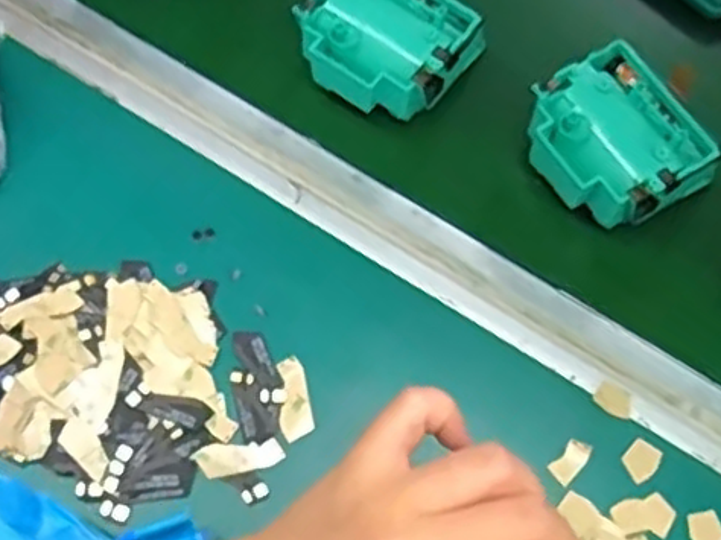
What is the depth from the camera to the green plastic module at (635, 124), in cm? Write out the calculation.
Edge pixels: (556, 71), (672, 205)
Real size parallel to the image plane ≈ 8.4 cm
Size in pixels = √((672 − 556)² + (205 − 71)²) = 177 px
Focal length ≈ 910 px
Distance from the camera = focal length × real size / size in pixels = 910 × 8.4 / 177 = 43.2 cm
